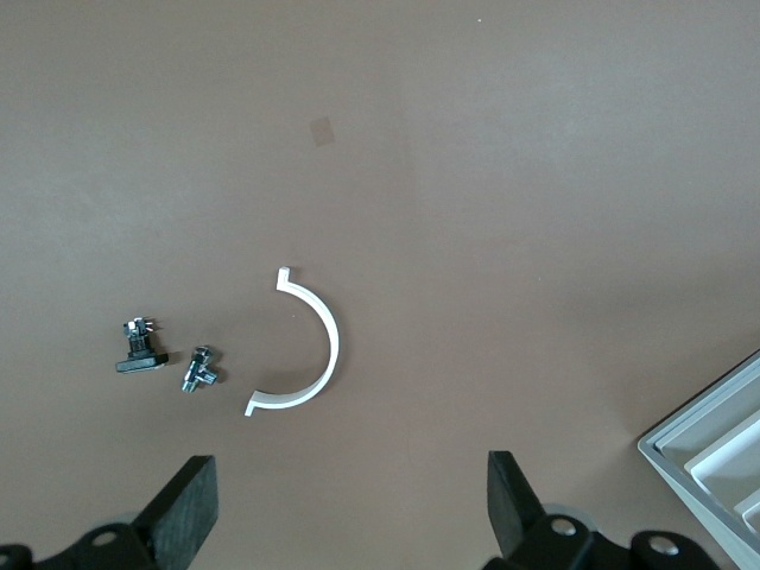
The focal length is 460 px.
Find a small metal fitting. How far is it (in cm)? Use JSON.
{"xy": [198, 373], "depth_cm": 57.0}
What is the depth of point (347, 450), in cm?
60.7
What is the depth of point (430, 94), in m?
0.522
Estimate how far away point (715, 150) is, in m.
0.530
